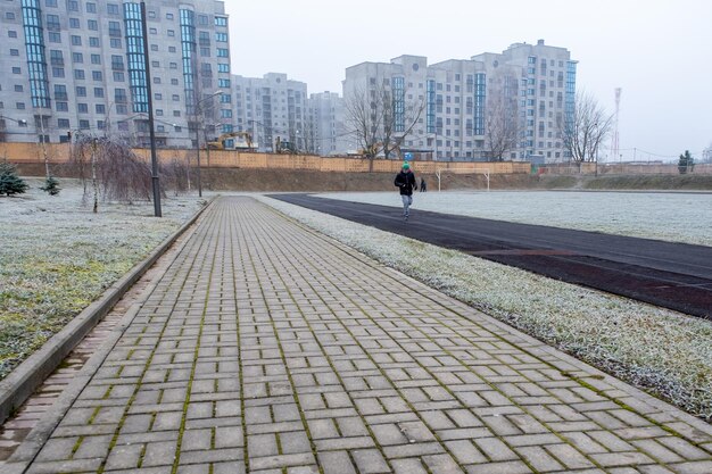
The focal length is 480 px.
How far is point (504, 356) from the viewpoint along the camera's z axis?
417 cm

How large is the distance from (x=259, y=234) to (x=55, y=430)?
35.0 ft

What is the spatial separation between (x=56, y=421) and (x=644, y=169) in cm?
7170

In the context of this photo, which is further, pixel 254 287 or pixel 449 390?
pixel 254 287

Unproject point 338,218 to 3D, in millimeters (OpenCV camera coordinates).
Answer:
(-672, -693, 18234)

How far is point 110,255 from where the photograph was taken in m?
8.38

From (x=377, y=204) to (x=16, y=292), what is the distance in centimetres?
2560

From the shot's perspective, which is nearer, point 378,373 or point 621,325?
point 378,373

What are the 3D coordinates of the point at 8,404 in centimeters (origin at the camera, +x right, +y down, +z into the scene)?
(-220, 106, 302)

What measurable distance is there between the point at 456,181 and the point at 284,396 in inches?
2658

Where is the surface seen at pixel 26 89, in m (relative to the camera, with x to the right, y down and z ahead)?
(-50.65, -22.75, 73.62)

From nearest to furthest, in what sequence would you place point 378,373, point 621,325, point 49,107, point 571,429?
point 571,429 → point 378,373 → point 621,325 → point 49,107

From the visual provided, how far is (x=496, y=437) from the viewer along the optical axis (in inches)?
112

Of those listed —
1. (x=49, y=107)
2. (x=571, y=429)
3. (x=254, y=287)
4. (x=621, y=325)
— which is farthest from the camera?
(x=49, y=107)

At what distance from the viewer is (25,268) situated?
670cm

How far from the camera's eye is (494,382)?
362cm

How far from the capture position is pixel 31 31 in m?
73.2

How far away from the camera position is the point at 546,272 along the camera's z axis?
7.98 meters

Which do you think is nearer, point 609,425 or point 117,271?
point 609,425

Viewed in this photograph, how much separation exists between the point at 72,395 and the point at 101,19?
91.6 meters

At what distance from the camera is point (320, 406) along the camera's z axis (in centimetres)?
320

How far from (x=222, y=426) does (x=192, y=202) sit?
2646 centimetres

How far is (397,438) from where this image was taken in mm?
2812
